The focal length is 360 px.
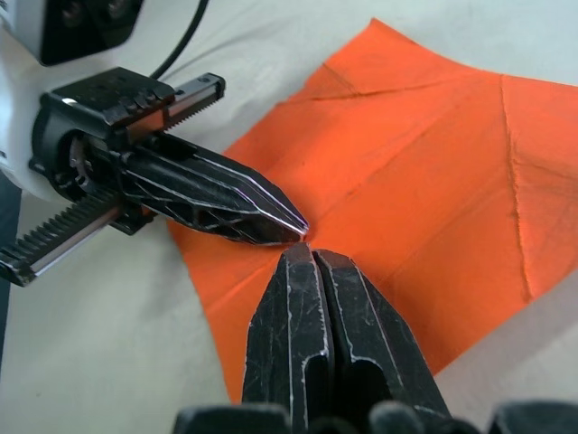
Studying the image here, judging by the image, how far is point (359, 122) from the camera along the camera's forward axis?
14.7 centimetres

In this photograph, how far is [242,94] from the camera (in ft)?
0.656

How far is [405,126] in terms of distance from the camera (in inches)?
5.24

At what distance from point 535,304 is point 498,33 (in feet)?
0.366

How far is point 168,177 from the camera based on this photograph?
0.124 metres

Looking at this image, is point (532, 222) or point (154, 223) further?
point (154, 223)

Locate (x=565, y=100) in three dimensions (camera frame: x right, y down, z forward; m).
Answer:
(0.088, -0.037, 0.110)

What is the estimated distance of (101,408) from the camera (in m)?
0.136

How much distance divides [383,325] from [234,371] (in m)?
0.072

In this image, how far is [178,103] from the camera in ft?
0.476

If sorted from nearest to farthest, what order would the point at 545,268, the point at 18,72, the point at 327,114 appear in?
the point at 545,268 < the point at 18,72 < the point at 327,114

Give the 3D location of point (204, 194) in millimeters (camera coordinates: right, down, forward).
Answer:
(-29, -8, 121)

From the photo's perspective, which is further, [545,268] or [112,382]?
[112,382]

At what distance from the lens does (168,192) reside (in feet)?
0.402

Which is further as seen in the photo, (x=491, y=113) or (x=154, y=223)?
(x=154, y=223)

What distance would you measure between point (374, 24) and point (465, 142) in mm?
97

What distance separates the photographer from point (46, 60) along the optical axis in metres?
0.116

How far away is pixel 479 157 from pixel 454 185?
0.013 m

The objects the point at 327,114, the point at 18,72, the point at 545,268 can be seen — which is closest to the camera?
the point at 545,268

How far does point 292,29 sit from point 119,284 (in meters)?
0.175

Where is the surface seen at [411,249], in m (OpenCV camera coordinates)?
(0.037, 0.010, 0.106)

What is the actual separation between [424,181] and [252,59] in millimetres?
147

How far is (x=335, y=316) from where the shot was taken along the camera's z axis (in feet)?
0.218
